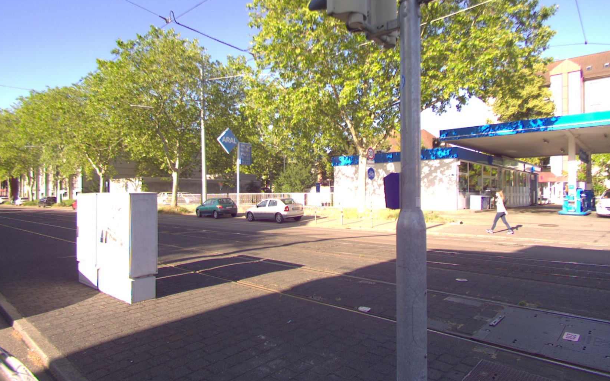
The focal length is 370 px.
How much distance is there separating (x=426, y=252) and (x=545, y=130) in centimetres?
1513

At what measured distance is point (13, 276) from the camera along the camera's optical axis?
6631 millimetres

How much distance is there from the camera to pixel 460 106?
2038 centimetres

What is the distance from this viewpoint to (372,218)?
2046 cm

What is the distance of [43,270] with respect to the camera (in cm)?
707

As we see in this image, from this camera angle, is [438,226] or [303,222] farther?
[303,222]

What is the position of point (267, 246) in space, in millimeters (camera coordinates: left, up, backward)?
(979, -1449, -9889)

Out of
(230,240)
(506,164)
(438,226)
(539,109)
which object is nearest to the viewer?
(230,240)

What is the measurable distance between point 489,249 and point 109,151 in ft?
142

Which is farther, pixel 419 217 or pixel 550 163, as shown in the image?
pixel 550 163

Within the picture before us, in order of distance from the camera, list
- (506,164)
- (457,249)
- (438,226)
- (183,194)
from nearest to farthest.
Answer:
(457,249) → (438,226) → (506,164) → (183,194)

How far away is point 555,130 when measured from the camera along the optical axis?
64.9 ft

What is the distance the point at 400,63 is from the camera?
74.3 inches

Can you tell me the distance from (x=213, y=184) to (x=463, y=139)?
3826 cm

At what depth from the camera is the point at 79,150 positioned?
45830mm

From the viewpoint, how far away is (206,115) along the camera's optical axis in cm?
3328

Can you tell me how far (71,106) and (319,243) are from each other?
4398 centimetres

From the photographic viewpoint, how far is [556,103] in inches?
1946

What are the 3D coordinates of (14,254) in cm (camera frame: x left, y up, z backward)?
(714, -153, -924)

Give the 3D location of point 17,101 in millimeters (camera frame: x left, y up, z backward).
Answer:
(46998, 14243, -61474)

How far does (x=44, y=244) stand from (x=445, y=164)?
20.6 metres

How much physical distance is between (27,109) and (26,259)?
2150 inches

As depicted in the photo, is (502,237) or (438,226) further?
(438,226)
